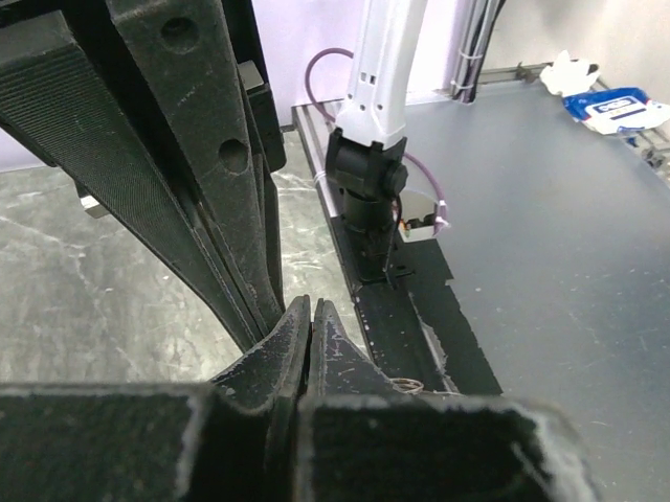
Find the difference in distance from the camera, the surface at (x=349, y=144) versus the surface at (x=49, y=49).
39.6 centimetres.
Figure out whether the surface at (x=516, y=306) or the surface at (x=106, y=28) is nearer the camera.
The surface at (x=106, y=28).
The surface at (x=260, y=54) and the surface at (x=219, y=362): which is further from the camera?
The surface at (x=219, y=362).
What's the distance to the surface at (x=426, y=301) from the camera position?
52.5 centimetres.
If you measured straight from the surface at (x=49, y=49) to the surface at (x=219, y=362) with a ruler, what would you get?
43.0 centimetres.
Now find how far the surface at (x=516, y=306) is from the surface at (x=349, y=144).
26.8 centimetres.
